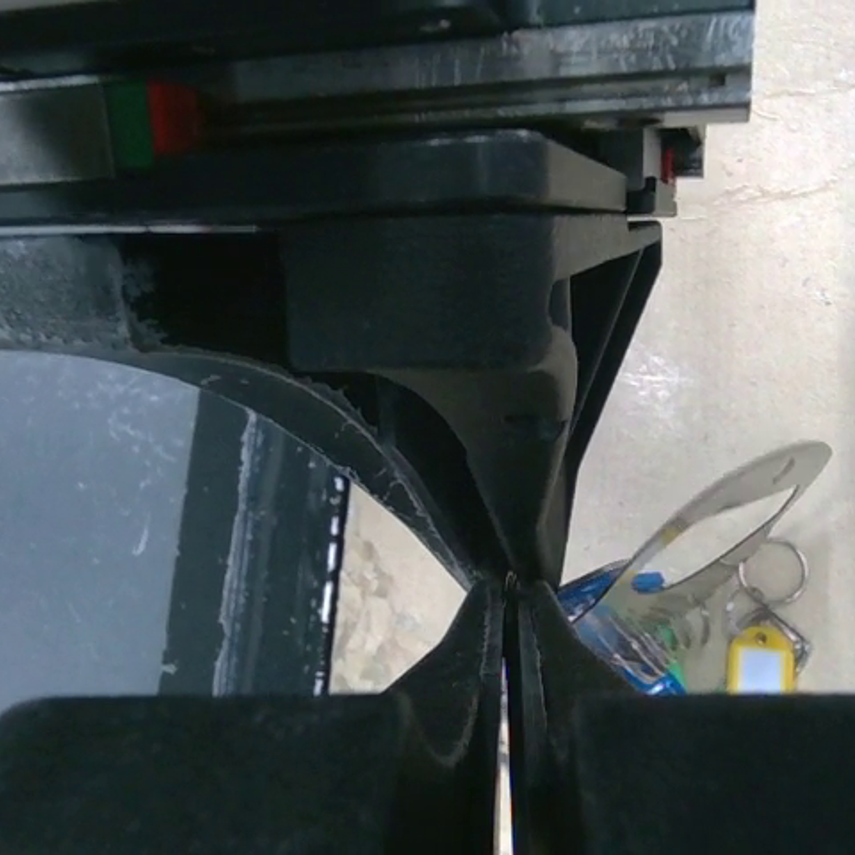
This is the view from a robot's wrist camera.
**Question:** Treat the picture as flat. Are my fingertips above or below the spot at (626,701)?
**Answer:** above

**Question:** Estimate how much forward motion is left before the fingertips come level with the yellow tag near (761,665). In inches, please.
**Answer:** 1.7 inches

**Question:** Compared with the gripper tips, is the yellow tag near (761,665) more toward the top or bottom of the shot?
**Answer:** bottom

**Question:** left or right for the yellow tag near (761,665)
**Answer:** right

